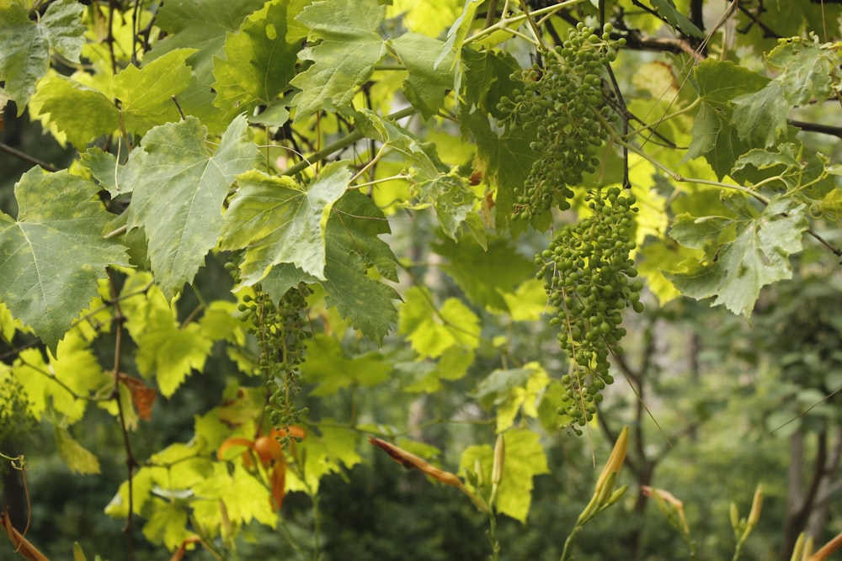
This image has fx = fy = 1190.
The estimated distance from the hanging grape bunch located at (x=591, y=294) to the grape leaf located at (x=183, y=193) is 30.1cm.
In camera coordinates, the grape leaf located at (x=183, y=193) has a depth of 85.6cm.
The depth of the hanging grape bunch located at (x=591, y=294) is 83.9cm.
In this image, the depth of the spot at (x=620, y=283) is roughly 85.1cm.
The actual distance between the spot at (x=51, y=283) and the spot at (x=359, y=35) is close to 29.7cm.
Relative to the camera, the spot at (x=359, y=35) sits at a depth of 91.2cm.
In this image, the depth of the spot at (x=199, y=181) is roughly 86.2cm.
